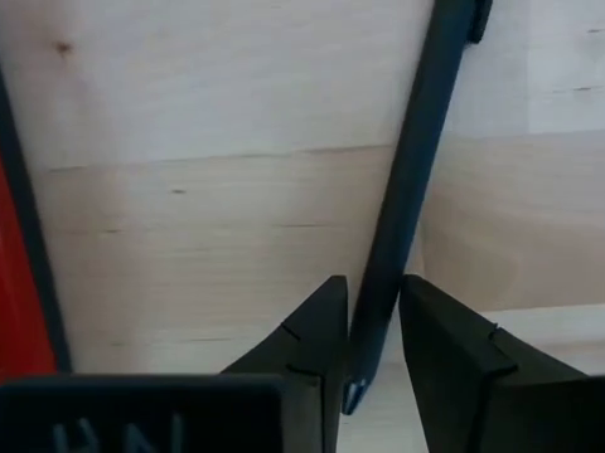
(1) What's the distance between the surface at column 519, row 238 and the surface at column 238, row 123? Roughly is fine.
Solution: It comes to 8 centimeters.
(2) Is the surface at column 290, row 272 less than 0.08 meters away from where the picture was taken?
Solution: no
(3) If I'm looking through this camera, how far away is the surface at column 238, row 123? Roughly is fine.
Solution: Depth: 11 centimeters.
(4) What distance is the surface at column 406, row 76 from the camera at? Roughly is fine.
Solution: Estimated at 11 centimeters.
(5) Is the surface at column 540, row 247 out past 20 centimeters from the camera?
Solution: no
